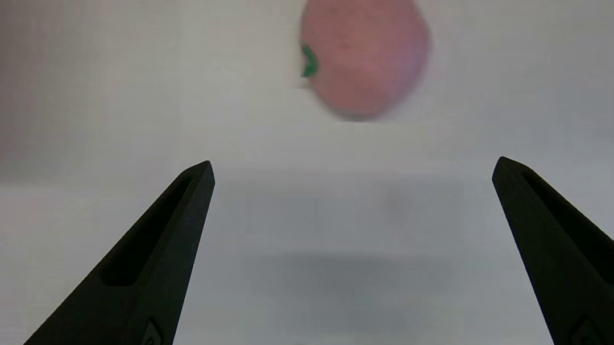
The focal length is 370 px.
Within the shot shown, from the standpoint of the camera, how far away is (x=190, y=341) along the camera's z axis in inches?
8.99

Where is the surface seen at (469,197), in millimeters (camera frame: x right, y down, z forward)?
(106, 16, 234)

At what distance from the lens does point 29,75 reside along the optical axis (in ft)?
0.720

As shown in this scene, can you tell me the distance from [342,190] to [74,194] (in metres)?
0.161

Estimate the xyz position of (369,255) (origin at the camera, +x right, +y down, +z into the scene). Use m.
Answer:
(0.040, 0.054, 0.234)

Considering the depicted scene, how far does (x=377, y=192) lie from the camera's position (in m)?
0.232

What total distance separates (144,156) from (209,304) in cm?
10.1

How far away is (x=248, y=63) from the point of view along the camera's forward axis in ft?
0.740

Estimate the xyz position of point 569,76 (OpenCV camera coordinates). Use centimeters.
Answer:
(17.0, -6.2, 23.2)

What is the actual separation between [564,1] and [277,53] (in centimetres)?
18.5

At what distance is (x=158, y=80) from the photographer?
224 millimetres

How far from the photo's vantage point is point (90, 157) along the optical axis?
0.221 meters

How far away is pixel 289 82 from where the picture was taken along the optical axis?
0.743 feet

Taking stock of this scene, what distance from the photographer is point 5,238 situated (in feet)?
0.730

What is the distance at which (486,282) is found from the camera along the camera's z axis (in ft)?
0.775

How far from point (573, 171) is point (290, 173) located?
0.186m

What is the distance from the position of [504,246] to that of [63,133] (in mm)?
283

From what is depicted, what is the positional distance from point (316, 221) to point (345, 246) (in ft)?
0.082
